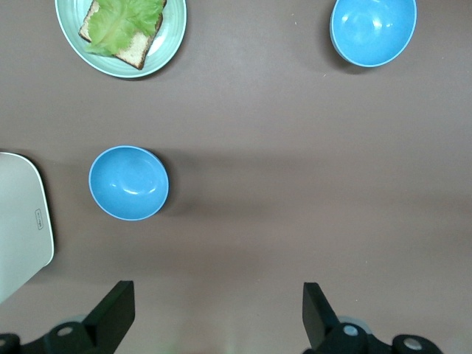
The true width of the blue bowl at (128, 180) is 0.137 metres.
